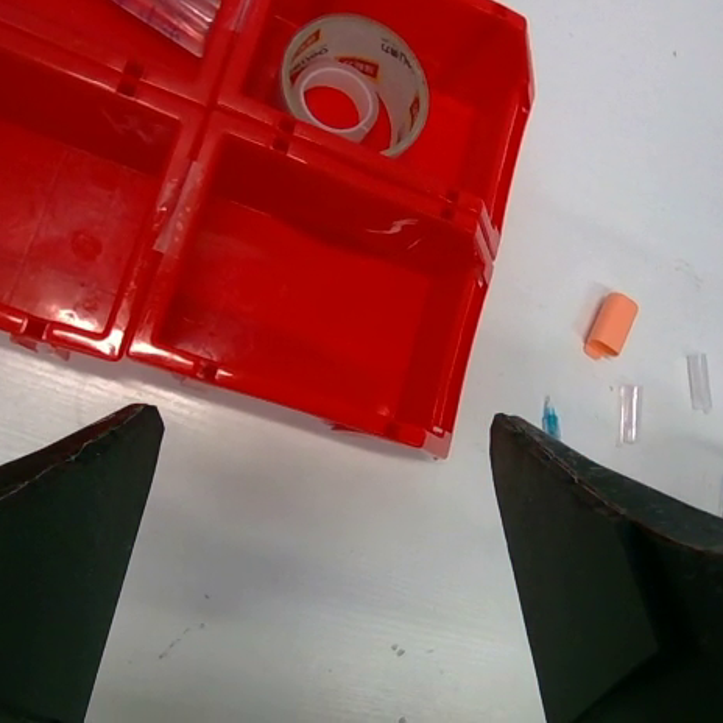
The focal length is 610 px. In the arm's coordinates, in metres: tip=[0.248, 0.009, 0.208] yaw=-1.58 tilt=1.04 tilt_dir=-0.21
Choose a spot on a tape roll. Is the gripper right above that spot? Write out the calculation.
Tape roll: at (354, 41)
Spot straight below the gripper: (221, 428)
Error right in the picture ≈ 0.063 m
Error up in the picture ≈ 0.222 m
Picture right, in the arm's axes = (cos(yaw), sin(yaw)) = (cos(-1.58), sin(-1.58)) = (-0.009, -1.000)
Picture up, in the arm's axes = (-sin(yaw), cos(yaw)) = (1.000, -0.009)
Move = error right × picture right + error up × picture up = 0.063 × (-0.009, -1.000) + 0.222 × (1.000, -0.009) = (0.221, -0.065) m
New position = tip + move = (0.248, 0.009) + (0.221, -0.065) = (0.469, -0.056) m
Length of the move = √(0.221² + (-0.065)²) = 0.230 m
Lined up (within 0.02 m)? 0.230 ≥ 0.02, so no
